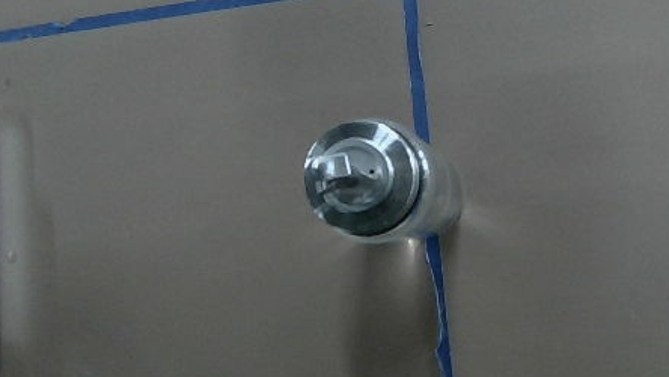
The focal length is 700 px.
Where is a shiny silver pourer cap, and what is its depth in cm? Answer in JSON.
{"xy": [362, 168], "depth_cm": 30.1}
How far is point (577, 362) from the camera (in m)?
0.442
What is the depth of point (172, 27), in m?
0.514
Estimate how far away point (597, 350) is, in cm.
44.1
